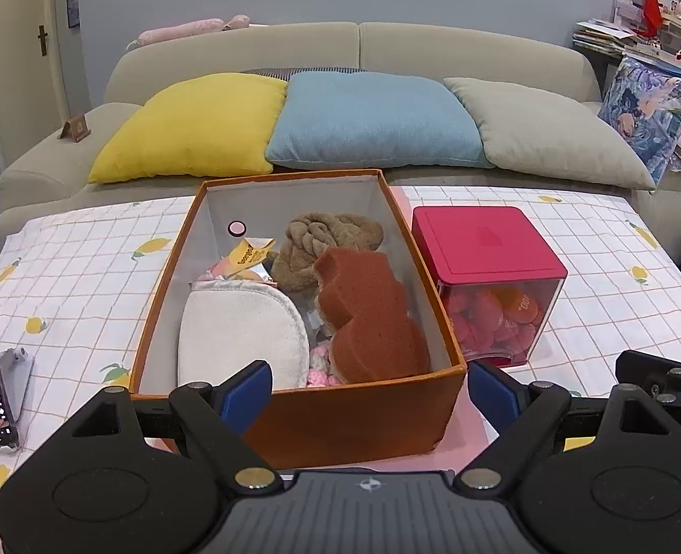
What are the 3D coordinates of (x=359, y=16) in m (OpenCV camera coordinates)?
(0.055, -0.983, 1.216)

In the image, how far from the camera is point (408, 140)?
66.5cm

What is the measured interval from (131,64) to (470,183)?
4.249 ft

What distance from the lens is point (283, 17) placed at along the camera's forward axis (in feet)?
3.988

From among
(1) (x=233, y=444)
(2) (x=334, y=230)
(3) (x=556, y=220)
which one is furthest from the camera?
(3) (x=556, y=220)

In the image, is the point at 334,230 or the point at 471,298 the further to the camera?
the point at 334,230

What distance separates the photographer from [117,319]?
1.355 feet

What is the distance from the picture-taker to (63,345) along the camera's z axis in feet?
1.238

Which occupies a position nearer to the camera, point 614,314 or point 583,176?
point 614,314

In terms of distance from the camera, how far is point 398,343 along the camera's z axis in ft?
0.914

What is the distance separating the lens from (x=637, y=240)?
0.530 metres

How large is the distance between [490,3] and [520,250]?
1415 millimetres

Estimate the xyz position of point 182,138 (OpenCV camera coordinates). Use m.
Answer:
(-0.310, -0.266, 0.671)

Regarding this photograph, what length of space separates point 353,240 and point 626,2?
1814 mm

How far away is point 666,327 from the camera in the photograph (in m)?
0.370

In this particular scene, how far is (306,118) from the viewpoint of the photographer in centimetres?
68.2

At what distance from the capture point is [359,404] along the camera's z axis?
0.221 metres

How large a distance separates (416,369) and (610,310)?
1.050 ft

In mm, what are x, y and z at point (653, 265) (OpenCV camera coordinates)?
(503, -18, 471)

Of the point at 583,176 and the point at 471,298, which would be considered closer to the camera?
the point at 471,298

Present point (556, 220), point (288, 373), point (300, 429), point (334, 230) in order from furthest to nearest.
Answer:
point (556, 220) > point (334, 230) > point (288, 373) > point (300, 429)

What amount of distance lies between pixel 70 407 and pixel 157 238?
302 millimetres

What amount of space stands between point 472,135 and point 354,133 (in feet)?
0.758
